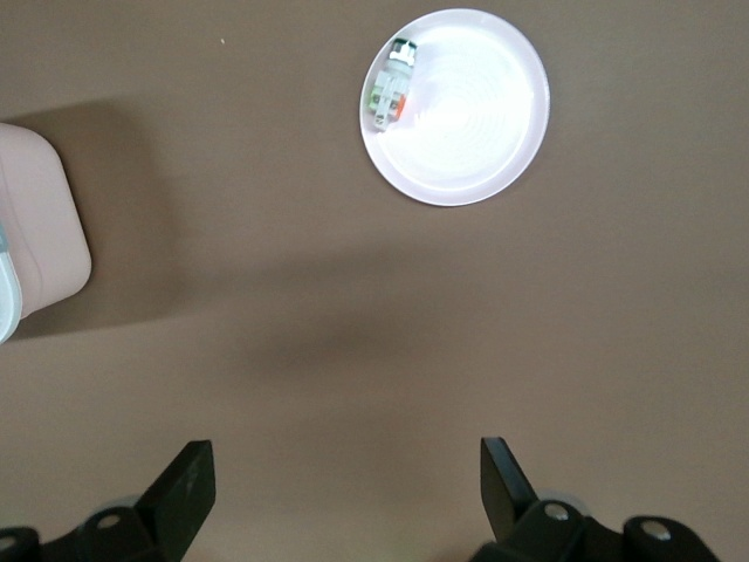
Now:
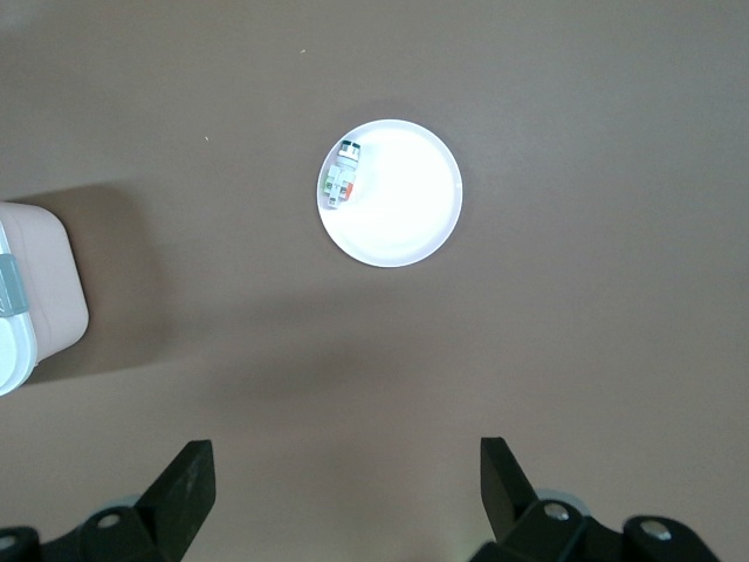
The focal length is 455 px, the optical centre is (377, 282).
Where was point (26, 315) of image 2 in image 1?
[6, 258]
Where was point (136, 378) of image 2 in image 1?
[148, 335]
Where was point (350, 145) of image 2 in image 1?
[405, 45]
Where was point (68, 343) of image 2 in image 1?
[67, 293]
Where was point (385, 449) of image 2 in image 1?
[436, 424]
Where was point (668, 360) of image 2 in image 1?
out of view
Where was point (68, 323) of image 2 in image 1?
[65, 269]
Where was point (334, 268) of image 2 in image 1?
[379, 207]
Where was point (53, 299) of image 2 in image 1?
[43, 239]
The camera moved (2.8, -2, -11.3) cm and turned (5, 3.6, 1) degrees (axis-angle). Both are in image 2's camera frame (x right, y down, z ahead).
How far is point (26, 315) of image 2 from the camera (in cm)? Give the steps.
Same point in image 1: (6, 258)
Lens distortion: small
Without the rotation = (6, 258) rotated by (-5, -3.6, -1) degrees = (-44, 305)
Parallax in x = -44 - 26 = -70 px
Pixels from centre = -44 - 377 = -421 px
Depth = (focal length * move right - pixels from centre * move ahead) / parallax = (455 * 2.8 - (-421) * (-11.3)) / (-70) = (1274 - 4757.3) / (-70) = -3483.3 / (-70) = 49.8 cm
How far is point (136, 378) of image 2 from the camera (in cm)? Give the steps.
Same point in image 1: (148, 335)
Lens distortion: small
Without the rotation = (148, 335) rotated by (-5, -3.6, -1) degrees = (109, 383)
Parallax in x = 109 - 136 = -27 px
Pixels from centre = 109 - 377 = -268 px
Depth = (focal length * move right - pixels from centre * move ahead) / parallax = (455 * 2.8 - (-268) * (-11.3)) / (-27) = (1274 - 3028.4) / (-27) = -1754.4 / (-27) = 65.0 cm
